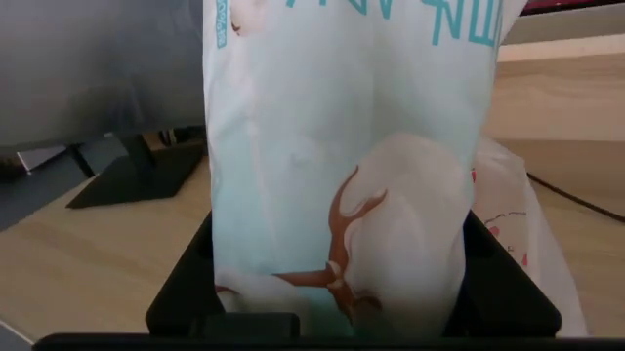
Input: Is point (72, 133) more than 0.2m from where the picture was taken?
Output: Yep.
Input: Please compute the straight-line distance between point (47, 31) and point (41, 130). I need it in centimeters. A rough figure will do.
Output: It's about 19cm.
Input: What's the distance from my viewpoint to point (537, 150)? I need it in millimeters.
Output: 453mm, roughly.
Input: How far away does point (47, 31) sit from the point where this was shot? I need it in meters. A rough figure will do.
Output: About 0.51m from the camera.
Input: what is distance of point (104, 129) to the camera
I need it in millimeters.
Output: I'd estimate 555mm.
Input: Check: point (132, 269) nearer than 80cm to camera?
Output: Yep.
